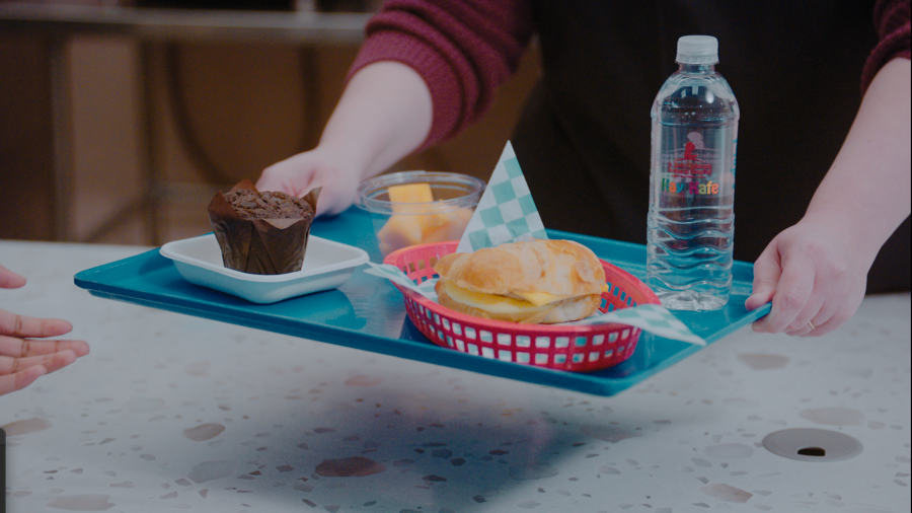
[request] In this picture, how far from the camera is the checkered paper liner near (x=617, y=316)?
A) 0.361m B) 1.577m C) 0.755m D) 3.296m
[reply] C)
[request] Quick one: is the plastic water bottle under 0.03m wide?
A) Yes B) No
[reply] B)
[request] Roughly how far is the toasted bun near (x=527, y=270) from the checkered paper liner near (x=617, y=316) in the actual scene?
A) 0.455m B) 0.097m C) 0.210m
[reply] B)
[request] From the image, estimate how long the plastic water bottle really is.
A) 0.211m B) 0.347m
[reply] A)
